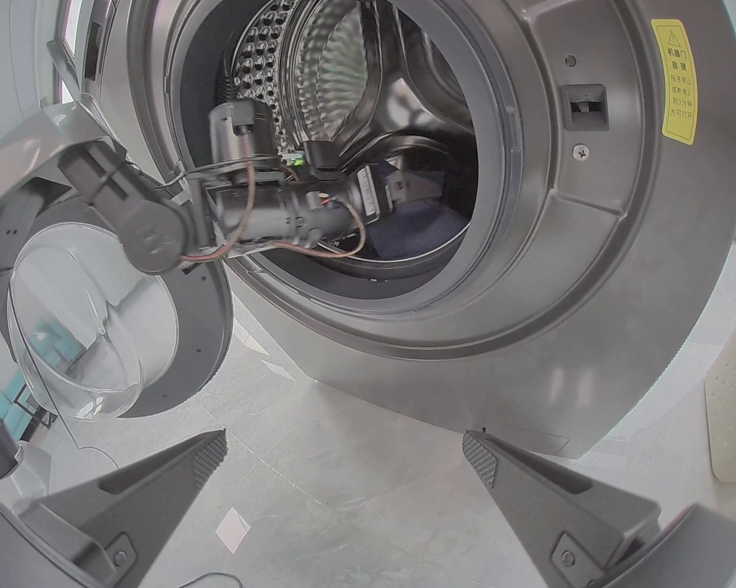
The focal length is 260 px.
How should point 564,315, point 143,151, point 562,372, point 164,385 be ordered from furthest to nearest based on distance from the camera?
point 164,385
point 143,151
point 562,372
point 564,315

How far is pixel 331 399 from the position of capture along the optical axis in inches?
22.10

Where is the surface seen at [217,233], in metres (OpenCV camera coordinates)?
(-0.114, -0.048, 0.172)

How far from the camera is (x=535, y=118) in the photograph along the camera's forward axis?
9.3 centimetres

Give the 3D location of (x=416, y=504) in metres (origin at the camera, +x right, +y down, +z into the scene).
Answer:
(0.090, 0.347, 0.342)

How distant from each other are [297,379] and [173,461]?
24.80 inches

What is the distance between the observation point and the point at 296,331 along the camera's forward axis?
0.413 metres

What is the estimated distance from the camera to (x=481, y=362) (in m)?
0.233

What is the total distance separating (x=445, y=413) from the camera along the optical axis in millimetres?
367

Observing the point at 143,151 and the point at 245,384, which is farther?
the point at 245,384

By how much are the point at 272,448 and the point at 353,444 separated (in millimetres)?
203

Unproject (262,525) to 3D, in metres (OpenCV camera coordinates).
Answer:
(-0.200, 0.469, 0.364)

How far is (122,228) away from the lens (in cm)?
13.3

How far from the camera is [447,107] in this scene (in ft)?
1.037

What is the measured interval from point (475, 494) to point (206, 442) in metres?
0.436

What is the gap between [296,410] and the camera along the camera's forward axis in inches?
22.37

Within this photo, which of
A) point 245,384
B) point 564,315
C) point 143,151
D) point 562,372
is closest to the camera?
point 564,315

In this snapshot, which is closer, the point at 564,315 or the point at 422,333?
the point at 564,315

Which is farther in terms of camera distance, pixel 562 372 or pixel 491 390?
pixel 491 390

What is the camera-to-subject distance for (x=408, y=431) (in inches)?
17.73

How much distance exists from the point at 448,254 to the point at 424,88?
0.270m

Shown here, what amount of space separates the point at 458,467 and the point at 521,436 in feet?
0.414

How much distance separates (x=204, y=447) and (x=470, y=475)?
17.27 inches
